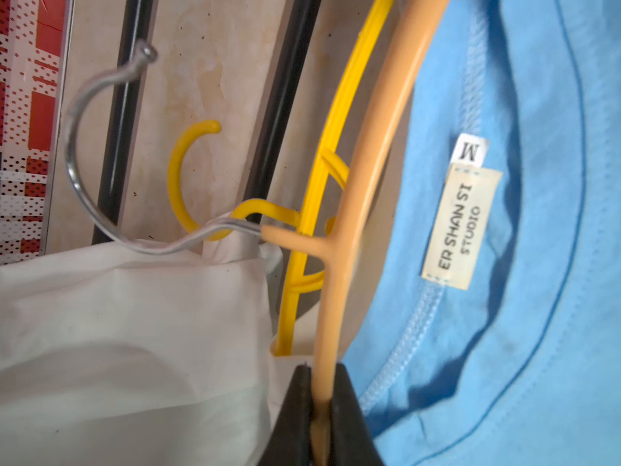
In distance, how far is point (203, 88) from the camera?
0.254m

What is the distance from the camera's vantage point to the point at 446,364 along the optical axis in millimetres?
96

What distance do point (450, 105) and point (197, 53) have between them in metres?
0.254

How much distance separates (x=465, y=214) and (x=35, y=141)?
511mm

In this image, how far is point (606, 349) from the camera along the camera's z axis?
0.078 meters

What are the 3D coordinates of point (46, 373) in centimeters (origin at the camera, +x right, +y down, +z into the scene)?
(-16.0, 8.0, 16.5)

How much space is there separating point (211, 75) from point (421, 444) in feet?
0.971

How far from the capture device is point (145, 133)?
28.1 centimetres

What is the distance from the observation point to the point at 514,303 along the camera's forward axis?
84 millimetres

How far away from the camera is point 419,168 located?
9.4 cm

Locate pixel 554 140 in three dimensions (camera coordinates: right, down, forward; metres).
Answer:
(0.077, -0.027, 0.080)

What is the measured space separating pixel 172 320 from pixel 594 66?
24.6 cm

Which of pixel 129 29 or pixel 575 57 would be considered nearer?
pixel 575 57

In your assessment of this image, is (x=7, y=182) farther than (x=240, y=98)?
Yes

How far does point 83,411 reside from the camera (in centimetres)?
17.2

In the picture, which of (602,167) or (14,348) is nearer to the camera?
(602,167)

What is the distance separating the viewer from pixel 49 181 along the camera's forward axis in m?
0.376
